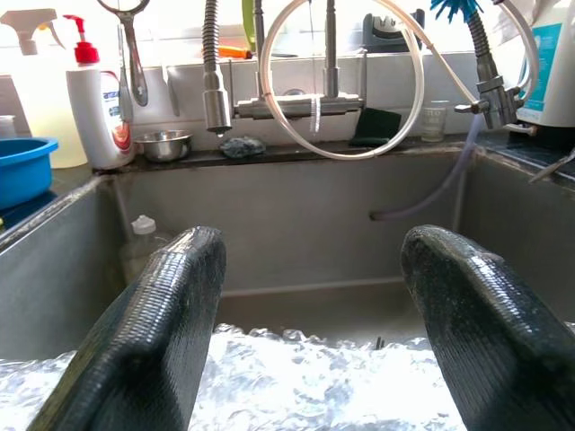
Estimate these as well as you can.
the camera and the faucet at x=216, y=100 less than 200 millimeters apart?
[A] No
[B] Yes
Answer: [A] No
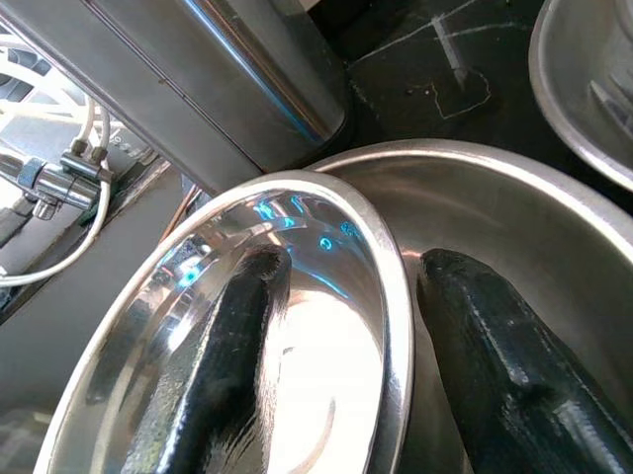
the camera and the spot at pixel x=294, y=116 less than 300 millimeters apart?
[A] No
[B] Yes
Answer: [B] Yes
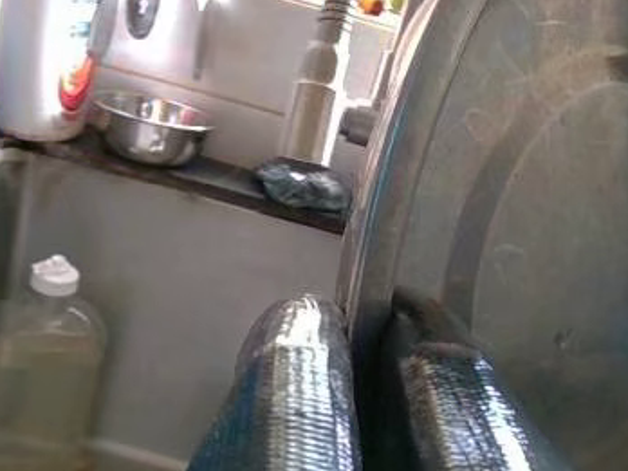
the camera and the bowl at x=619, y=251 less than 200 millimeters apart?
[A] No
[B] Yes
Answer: [B] Yes
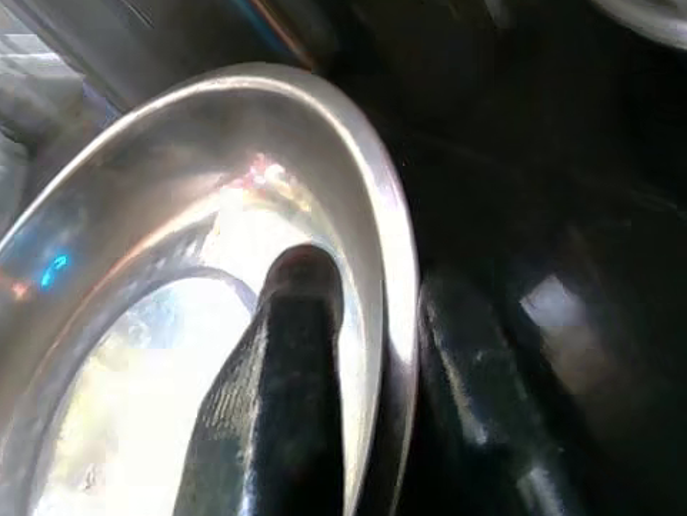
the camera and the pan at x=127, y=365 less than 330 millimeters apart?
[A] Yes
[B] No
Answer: [A] Yes
